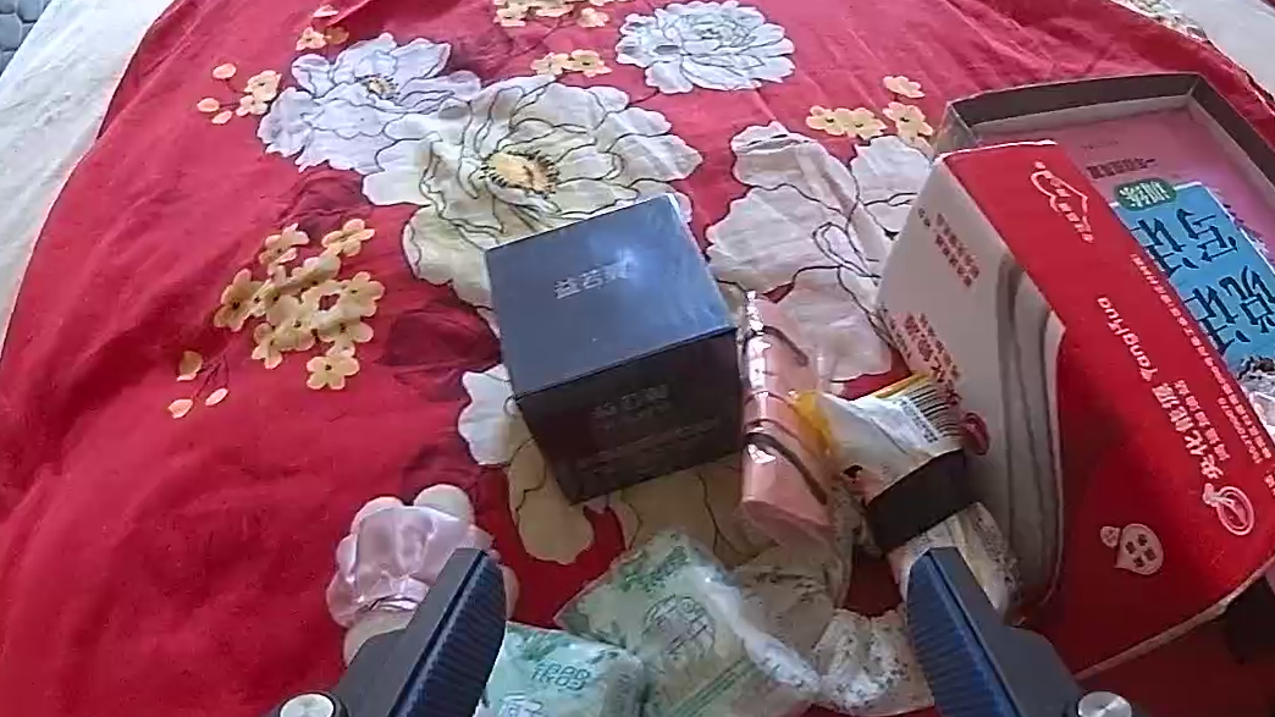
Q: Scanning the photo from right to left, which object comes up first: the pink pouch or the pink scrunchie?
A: The pink pouch.
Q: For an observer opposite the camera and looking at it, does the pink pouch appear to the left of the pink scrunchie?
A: Yes.
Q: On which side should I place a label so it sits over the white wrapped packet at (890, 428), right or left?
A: Right.
